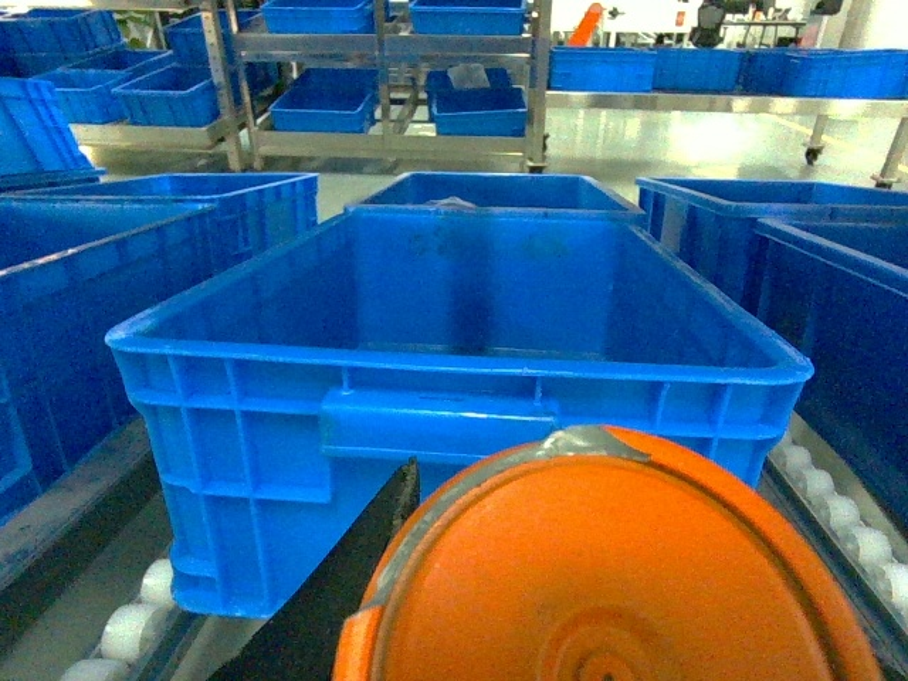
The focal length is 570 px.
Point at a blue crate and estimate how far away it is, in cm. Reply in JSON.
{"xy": [436, 336], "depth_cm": 67.3}
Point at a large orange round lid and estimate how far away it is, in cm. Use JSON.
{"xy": [565, 606], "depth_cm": 7.5}
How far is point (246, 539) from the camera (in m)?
0.293
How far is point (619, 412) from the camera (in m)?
0.248
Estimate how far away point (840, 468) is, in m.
0.493
